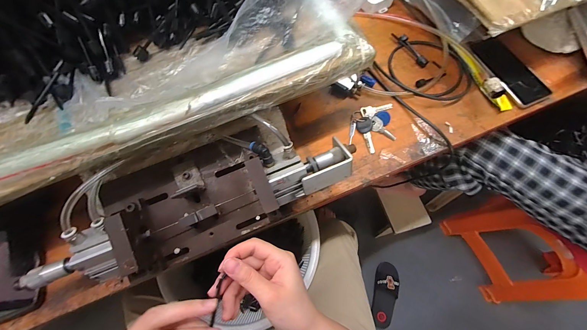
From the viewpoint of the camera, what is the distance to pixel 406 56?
0.514m

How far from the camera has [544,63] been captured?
50.7 cm

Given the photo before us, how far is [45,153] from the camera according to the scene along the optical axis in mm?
273

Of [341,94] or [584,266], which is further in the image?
[584,266]

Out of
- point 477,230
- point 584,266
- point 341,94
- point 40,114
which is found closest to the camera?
point 40,114

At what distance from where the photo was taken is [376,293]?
3.207 ft

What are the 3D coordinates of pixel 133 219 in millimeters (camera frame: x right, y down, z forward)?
(-209, 72, 324)

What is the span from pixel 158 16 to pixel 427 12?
1.705 feet

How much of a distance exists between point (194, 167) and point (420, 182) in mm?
656

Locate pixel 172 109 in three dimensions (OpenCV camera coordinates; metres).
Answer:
(-0.143, -0.065, 0.293)

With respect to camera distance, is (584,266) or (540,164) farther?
(584,266)

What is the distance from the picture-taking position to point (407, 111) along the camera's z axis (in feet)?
1.531

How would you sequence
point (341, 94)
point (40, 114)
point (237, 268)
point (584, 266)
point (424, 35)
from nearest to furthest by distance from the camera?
point (237, 268)
point (40, 114)
point (341, 94)
point (424, 35)
point (584, 266)

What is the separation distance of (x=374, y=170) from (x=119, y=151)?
0.367 metres

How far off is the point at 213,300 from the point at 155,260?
151 millimetres

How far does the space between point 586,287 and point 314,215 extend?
2.469ft

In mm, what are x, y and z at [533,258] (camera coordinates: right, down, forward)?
(1048, 410, 1082)

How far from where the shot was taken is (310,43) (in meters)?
0.336

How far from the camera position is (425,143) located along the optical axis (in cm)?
43.9

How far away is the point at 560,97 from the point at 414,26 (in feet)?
1.010

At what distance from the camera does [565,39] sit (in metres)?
0.496

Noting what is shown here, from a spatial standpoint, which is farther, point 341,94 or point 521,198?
point 521,198

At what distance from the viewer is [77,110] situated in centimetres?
30.6
